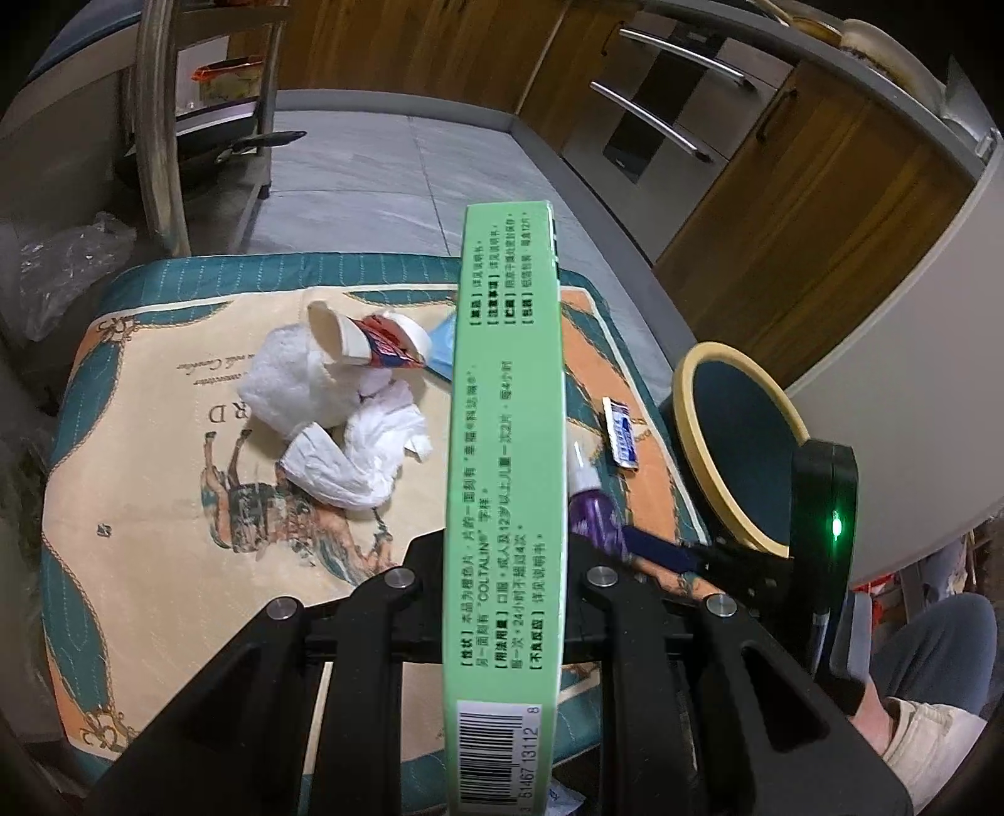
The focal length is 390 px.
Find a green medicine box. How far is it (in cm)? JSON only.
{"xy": [506, 440], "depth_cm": 5.9}
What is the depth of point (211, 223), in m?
0.43
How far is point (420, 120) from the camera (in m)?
1.17
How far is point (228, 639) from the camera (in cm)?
13.9
